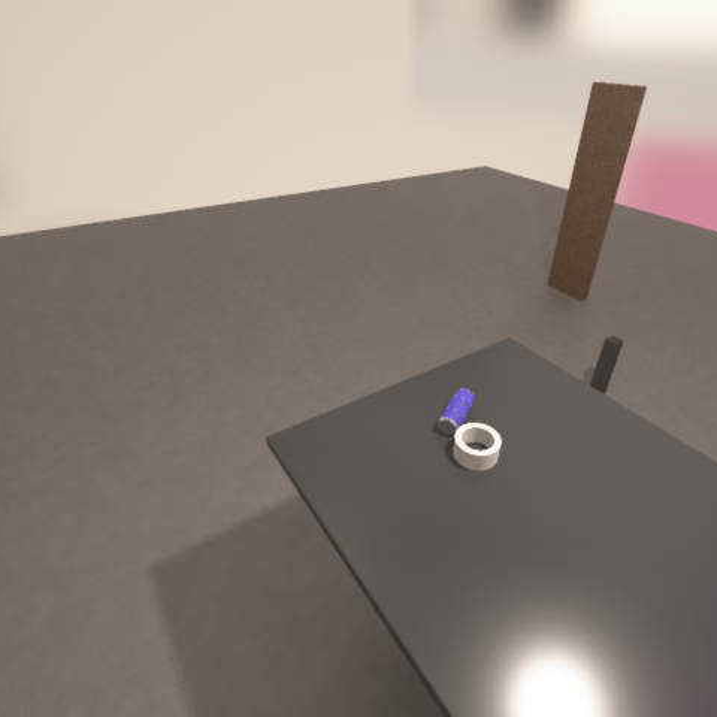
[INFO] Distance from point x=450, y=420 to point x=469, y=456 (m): 0.109
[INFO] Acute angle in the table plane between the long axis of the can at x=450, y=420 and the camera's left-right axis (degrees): 60
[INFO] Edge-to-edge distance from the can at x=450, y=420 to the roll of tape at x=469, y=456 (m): 0.011
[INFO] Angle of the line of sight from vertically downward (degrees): 56
